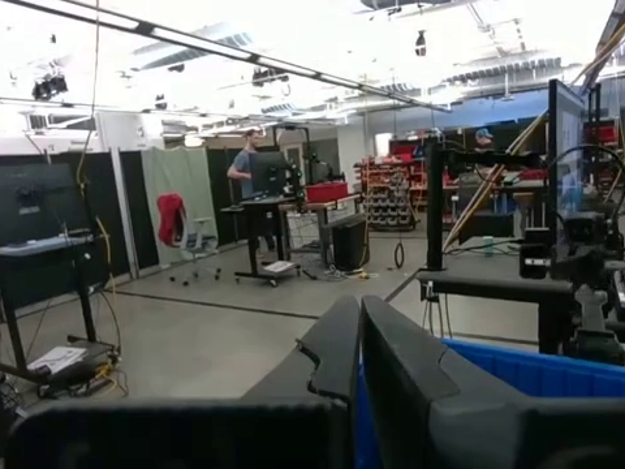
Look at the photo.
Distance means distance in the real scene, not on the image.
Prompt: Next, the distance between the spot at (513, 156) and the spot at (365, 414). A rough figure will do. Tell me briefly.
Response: Estimated: 107 centimetres.

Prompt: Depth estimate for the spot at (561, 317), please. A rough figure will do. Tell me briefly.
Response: Looks like 111 centimetres.

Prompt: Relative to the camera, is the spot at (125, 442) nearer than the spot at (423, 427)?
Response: Yep

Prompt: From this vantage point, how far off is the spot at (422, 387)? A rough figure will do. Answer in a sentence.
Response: I'd say 6 centimetres.

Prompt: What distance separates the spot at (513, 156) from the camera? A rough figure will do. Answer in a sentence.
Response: It's 137 centimetres away.

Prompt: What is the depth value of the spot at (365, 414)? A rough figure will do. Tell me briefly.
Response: Approximately 64 centimetres.

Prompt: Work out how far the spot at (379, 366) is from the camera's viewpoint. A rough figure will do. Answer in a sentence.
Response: That's 8 centimetres.

